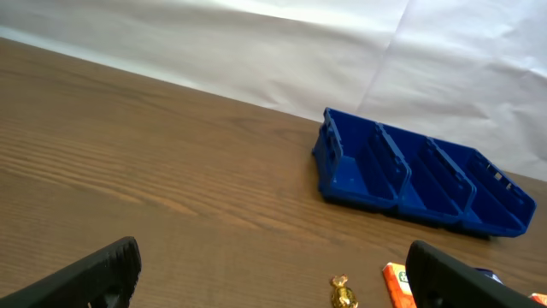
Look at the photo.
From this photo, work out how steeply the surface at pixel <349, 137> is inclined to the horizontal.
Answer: 90°
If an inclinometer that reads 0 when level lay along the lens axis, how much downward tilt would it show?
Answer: 31°
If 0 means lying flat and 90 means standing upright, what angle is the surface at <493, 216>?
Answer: 88°
